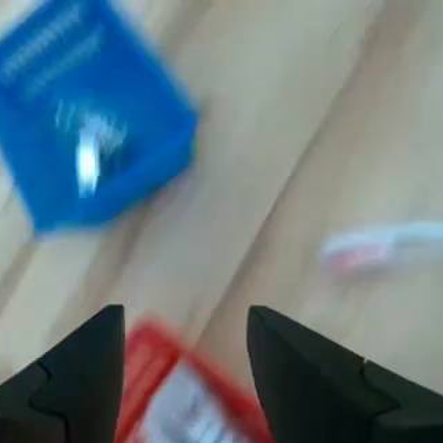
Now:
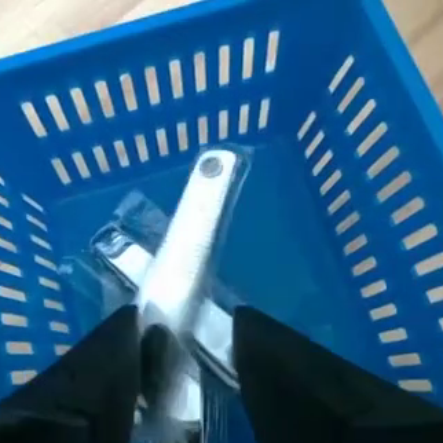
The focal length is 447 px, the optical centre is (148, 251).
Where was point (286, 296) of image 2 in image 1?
[126, 100]
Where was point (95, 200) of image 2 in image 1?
[44, 95]
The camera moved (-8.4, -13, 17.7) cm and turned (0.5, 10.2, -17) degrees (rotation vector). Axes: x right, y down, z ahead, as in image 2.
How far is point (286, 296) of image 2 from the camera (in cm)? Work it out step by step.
Match in image 1: (126, 100)
Lens distortion: small
Without the rotation = (126, 100) rotated by (-0.5, -10.2, 17) degrees = (92, 90)
Disparity in y = 90 - 296 = -206 px
Pixels from centre = 90 - 251 = -161 px
Depth = (focal length * move down - pixels from centre * move ahead) / disparity = (447 * (-13) - (-161) * 17.7) / (-206) = (-5811 - (-2849.7)) / (-206) = -2961.3 / (-206) = 14.4 cm
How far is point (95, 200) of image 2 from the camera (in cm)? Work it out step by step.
Match in image 1: (44, 95)
Lens distortion: small
Without the rotation = (44, 95) rotated by (-0.5, -10.2, 17) degrees = (11, 55)
Disparity in y = 55 - 200 = -145 px
Pixels from centre = 55 - 251 = -196 px
Depth = (focal length * move down - pixels from centre * move ahead) / disparity = (447 * (-13) - (-196) * 17.7) / (-145) = (-5811 - (-3469.2)) / (-145) = -2341.8 / (-145) = 16.2 cm
